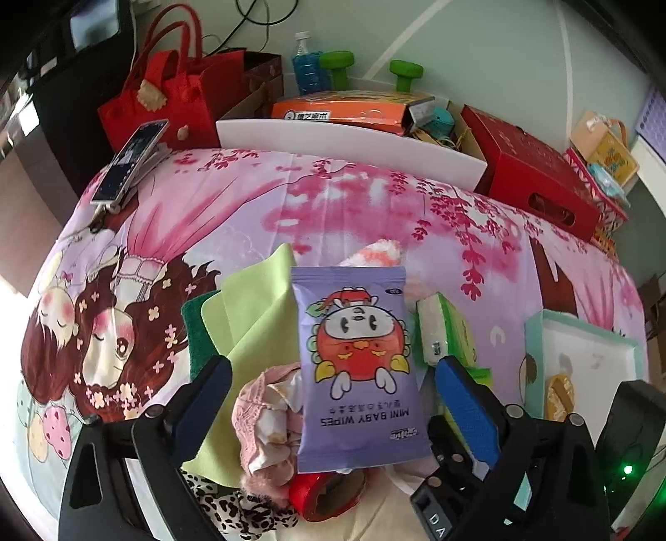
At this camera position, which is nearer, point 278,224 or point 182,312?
point 182,312

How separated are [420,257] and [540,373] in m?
0.163

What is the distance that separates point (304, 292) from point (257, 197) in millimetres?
184

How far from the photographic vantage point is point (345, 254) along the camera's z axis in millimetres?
234

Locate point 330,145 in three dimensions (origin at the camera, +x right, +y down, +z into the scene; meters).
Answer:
(-0.001, -0.195, 0.316)

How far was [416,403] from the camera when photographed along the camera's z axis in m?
0.107

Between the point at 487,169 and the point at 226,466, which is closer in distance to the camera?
the point at 226,466

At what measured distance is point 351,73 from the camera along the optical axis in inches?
17.32

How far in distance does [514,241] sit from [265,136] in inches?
14.61

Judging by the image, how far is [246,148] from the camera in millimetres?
336

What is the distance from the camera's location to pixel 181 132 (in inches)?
12.79

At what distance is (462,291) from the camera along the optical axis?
0.223m

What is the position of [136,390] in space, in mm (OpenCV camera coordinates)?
(-163, 87, 154)

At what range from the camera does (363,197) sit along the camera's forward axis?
272 mm

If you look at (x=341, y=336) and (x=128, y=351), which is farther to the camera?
(x=128, y=351)

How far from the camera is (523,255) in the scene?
255mm

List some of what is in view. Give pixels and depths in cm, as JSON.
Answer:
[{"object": "phone", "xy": [129, 160], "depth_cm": 25.2}, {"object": "purple baby wipes pack", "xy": [358, 366], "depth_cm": 11.1}, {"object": "lime cloth", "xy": [250, 316], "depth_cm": 15.9}]

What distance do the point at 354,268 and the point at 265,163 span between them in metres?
0.240
